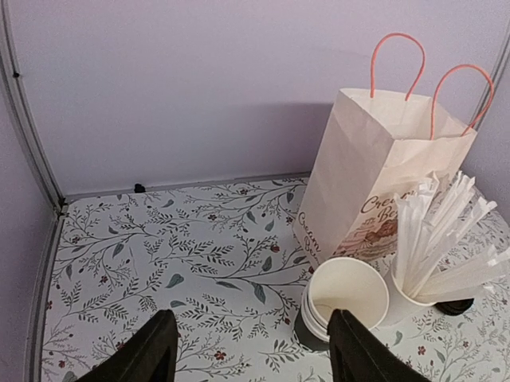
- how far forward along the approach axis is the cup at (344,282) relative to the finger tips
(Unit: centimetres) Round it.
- ~16 centimetres
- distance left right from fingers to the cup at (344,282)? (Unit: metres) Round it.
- Right by 0.11 metres
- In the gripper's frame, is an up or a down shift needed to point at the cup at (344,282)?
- Down
